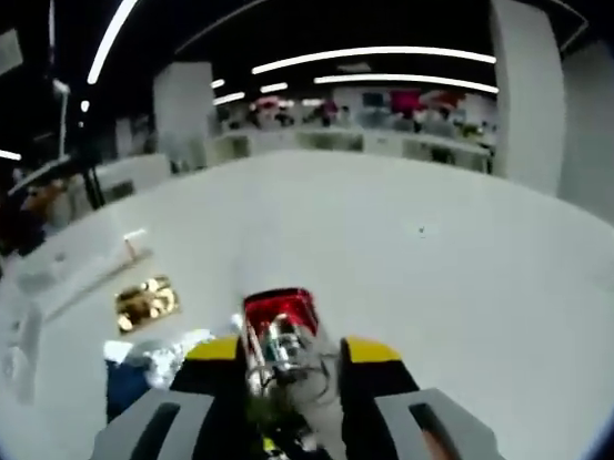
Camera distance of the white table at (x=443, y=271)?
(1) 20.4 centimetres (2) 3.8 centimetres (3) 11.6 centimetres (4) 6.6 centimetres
1
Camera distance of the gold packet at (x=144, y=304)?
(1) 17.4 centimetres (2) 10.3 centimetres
1
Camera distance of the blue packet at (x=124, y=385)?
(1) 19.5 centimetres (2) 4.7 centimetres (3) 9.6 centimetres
3
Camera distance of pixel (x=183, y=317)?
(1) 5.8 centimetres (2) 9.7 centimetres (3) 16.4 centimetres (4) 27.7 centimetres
3
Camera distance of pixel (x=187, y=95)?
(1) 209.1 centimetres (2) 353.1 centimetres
2
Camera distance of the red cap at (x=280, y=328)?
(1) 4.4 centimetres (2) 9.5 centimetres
2
